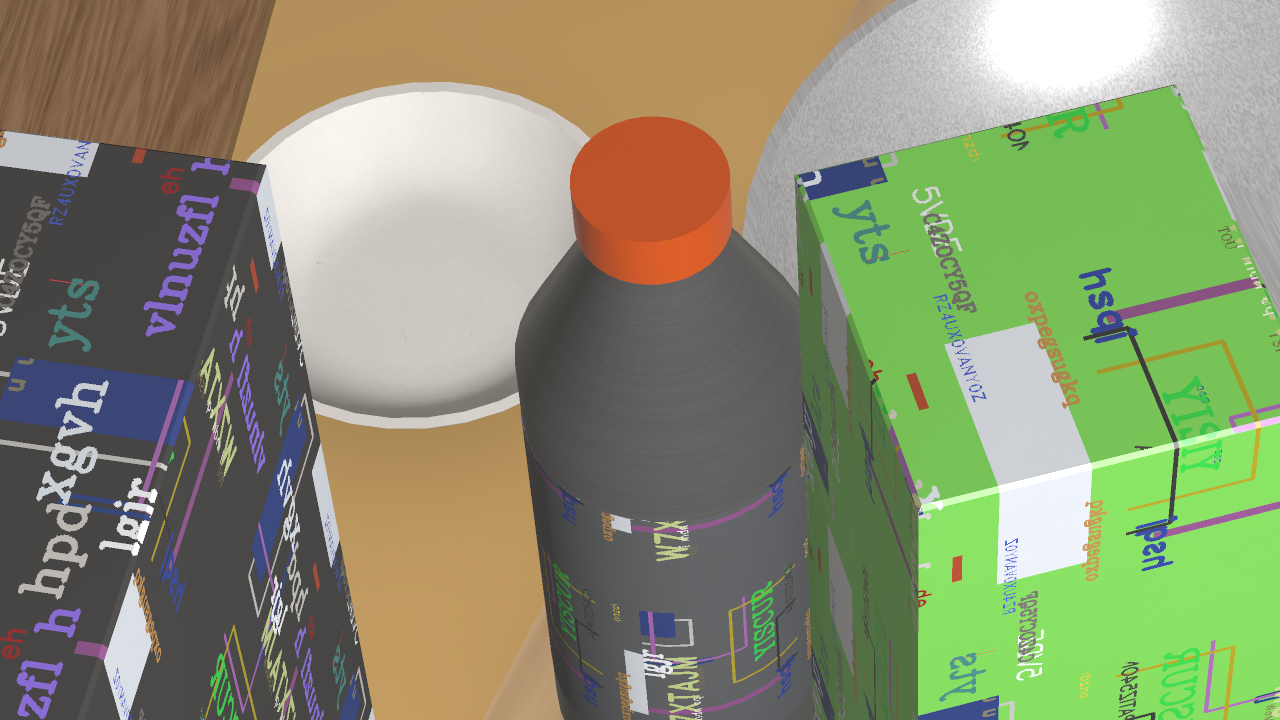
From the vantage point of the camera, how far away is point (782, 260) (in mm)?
964

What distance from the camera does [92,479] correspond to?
63.5 centimetres

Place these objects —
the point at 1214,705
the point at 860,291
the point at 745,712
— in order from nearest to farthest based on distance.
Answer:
1. the point at 860,291
2. the point at 1214,705
3. the point at 745,712

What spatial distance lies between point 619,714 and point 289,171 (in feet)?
0.598

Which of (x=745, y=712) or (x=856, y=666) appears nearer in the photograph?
(x=856, y=666)

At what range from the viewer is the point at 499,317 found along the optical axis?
3.273 feet

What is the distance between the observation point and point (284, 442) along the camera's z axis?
0.706 m

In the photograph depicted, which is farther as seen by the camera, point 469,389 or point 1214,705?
point 469,389

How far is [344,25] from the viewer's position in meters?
1.058

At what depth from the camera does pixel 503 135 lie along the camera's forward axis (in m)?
1.018

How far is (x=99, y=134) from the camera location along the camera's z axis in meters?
1.882

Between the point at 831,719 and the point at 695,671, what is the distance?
0.031 meters

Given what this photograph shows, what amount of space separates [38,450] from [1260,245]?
428 mm

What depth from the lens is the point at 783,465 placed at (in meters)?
0.840

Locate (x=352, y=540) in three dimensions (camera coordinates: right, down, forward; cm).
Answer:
(-6.5, 4.1, 96.8)

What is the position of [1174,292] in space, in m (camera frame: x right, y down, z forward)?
(0.091, -0.012, 0.727)

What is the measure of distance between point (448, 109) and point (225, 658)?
13.80 inches
